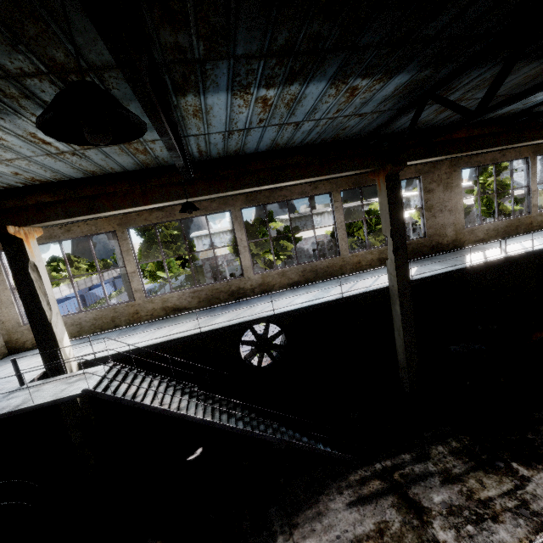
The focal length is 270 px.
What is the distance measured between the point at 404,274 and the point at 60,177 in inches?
449

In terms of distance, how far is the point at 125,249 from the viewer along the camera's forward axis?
31.8 feet

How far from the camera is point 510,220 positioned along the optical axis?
1269 centimetres

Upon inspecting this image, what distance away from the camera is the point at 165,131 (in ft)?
12.4

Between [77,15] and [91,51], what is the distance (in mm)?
628

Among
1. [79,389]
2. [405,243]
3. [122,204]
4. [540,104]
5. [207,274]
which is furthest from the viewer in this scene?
[207,274]

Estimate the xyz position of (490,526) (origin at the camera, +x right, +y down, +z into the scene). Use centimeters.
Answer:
(444, 516, 550)

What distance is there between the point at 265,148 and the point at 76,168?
6.06 metres

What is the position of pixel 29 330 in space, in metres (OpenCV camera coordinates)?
(-8.42, 2.05, 9.44)

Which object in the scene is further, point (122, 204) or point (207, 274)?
point (207, 274)

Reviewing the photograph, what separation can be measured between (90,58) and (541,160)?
76.4m

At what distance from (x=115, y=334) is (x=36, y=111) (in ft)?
22.6

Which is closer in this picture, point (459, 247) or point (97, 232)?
point (97, 232)

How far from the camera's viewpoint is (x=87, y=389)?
577cm

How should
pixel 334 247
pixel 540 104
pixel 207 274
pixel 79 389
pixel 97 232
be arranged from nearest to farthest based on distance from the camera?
pixel 79 389 → pixel 97 232 → pixel 540 104 → pixel 207 274 → pixel 334 247

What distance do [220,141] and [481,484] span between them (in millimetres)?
11216

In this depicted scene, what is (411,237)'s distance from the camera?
35938mm

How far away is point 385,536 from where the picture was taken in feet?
18.6

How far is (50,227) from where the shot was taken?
30.1 feet

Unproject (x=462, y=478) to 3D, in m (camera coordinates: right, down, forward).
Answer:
(4.58, 4.97, 6.50)

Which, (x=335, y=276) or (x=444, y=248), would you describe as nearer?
(x=335, y=276)

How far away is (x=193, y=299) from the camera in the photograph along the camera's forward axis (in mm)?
10367

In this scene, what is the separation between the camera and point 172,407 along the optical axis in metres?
6.40
